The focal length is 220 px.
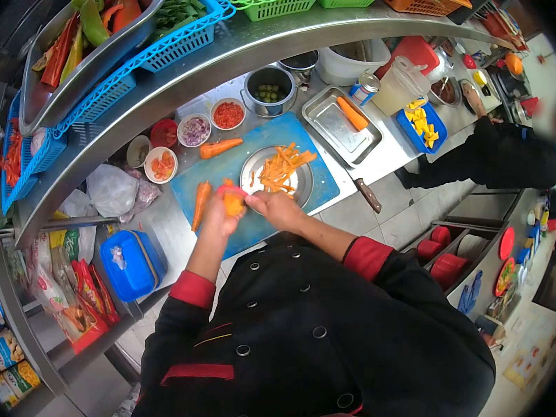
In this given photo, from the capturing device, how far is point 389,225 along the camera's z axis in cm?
155.0

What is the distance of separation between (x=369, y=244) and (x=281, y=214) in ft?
0.64

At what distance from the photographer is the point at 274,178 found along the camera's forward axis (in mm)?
619

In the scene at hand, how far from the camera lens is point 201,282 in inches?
15.27

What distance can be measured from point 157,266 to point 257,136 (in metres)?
0.50

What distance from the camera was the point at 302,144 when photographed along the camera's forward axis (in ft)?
2.04

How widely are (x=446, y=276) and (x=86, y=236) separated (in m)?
1.62

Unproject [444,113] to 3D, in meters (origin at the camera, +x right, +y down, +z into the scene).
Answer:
(0.722, -0.404, 0.644)

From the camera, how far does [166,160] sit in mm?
581

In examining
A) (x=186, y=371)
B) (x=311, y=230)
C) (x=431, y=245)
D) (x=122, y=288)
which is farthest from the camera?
(x=431, y=245)

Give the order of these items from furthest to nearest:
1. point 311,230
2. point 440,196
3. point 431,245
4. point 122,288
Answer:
point 440,196, point 431,245, point 122,288, point 311,230

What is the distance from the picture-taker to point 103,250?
511 millimetres

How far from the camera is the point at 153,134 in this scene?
0.59 metres

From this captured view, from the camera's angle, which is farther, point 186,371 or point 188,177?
point 188,177

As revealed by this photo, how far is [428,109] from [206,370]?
98.3 centimetres

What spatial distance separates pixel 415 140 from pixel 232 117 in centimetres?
64.0

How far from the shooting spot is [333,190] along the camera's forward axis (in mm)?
631

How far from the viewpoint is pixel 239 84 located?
2.016 ft

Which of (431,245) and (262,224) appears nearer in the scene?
(262,224)

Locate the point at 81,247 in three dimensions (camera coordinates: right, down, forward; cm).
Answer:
(-59.4, 11.8, 43.7)

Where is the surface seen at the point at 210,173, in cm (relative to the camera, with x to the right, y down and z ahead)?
(-20.0, -10.6, 61.2)

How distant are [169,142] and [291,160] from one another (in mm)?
388

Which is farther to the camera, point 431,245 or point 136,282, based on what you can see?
point 431,245
